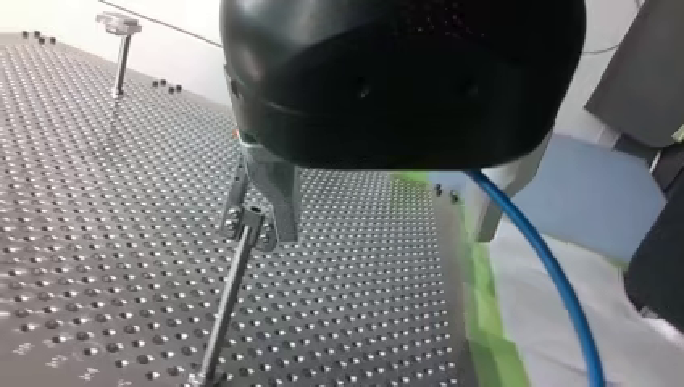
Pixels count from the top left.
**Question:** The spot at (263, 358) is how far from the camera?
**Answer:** 34.0 centimeters.

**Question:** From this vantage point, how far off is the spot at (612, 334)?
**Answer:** 60.7 centimeters.

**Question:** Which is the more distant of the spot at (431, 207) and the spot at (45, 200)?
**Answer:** The spot at (431, 207).

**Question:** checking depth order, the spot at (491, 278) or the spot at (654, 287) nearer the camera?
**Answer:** The spot at (491, 278).

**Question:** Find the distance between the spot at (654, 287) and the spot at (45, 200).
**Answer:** 81.8 centimeters.

